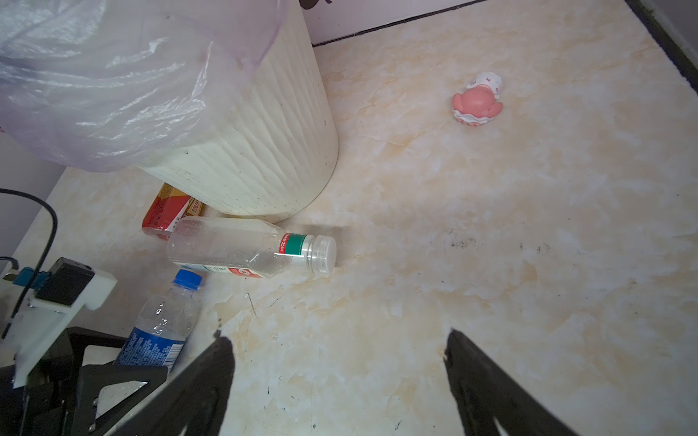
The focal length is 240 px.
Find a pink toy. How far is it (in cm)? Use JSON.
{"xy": [476, 105], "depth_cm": 31.5}
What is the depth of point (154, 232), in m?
0.352
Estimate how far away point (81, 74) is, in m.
0.119
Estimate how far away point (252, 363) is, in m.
0.286
